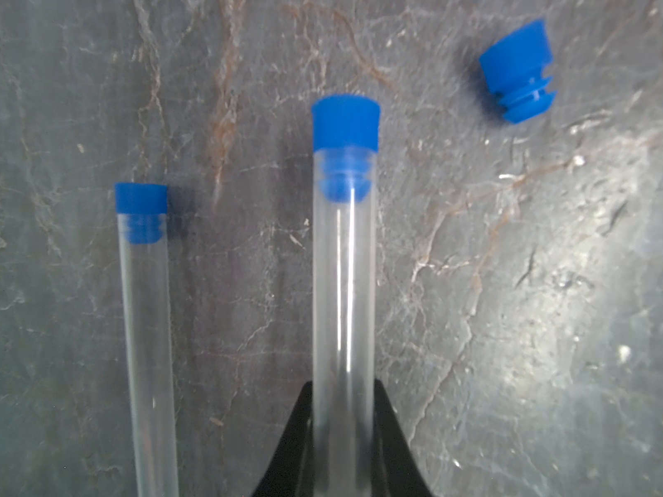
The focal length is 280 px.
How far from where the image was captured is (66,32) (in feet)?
0.376

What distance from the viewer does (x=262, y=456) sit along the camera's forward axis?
115 millimetres

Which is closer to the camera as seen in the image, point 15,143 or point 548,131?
point 548,131

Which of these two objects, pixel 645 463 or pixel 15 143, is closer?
pixel 645 463

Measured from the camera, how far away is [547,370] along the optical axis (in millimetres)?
88

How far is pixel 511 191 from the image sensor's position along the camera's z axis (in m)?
0.084

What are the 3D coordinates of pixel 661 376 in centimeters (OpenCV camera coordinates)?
(10.0, 3.6, 8.1)

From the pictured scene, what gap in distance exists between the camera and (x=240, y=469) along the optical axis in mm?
118

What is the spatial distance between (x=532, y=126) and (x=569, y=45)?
0.023 metres

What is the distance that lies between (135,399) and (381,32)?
0.160 metres

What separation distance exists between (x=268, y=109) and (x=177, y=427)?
0.128 metres

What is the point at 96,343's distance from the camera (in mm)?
128

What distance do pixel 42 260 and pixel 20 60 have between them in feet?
0.263

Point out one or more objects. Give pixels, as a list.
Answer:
- clear test tube (343, 279)
- blue stopper (345, 122)

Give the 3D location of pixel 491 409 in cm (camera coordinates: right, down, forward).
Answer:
(5.4, 5.1, 9.3)

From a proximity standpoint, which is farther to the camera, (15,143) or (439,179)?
(15,143)

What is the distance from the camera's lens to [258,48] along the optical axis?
9.7 cm

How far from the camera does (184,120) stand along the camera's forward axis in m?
0.107
